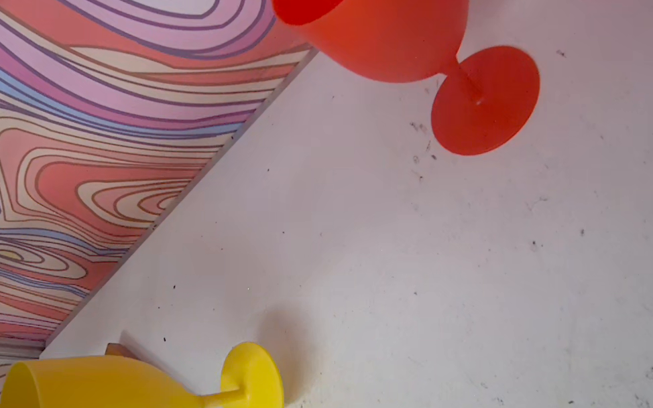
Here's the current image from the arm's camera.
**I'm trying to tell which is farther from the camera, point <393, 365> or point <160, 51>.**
Point <160, 51> is the farther one.

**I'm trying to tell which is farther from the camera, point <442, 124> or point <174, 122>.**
Point <174, 122> is the farther one.

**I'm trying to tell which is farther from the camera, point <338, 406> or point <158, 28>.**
Point <158, 28> is the farther one.

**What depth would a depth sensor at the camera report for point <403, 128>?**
14.9 inches from the camera.

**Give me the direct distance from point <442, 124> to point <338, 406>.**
Looks like 8.5 inches.

